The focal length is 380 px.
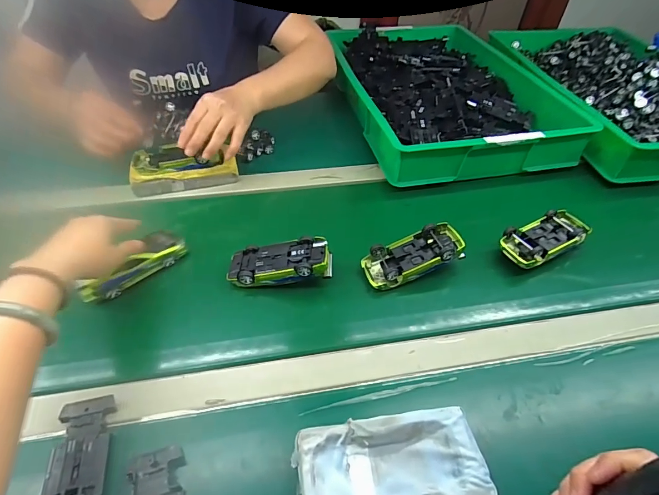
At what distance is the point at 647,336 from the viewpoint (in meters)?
0.455

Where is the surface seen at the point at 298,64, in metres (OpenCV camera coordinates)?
(-0.055, -0.326, 0.672)

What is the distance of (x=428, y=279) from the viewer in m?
0.503

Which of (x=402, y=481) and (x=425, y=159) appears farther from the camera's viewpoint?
(x=425, y=159)

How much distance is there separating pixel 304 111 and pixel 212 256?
0.475 m

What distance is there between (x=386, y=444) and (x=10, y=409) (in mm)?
296

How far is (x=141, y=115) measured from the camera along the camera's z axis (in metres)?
0.688

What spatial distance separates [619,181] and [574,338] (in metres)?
0.366

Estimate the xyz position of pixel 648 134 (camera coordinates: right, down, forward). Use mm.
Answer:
(558, -197, 659)

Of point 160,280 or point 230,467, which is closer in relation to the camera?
point 230,467

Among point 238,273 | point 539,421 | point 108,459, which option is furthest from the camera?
point 238,273

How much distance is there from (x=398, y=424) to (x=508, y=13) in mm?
1737

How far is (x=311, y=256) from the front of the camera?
0.472 meters

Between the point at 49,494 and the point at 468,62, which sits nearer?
the point at 49,494

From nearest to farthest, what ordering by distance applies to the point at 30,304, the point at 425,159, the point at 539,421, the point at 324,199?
the point at 30,304 → the point at 539,421 → the point at 425,159 → the point at 324,199

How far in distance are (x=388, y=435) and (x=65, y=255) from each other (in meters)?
0.339

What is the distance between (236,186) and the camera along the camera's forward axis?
625 millimetres

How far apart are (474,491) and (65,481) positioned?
34.6cm

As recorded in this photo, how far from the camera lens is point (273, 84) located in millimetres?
641

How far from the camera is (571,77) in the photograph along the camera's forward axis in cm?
90.3

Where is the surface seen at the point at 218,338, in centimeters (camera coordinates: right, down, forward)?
(-18.5, 15.2, 62.7)

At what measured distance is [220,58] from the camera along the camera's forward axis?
0.733 metres

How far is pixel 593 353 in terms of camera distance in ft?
1.413
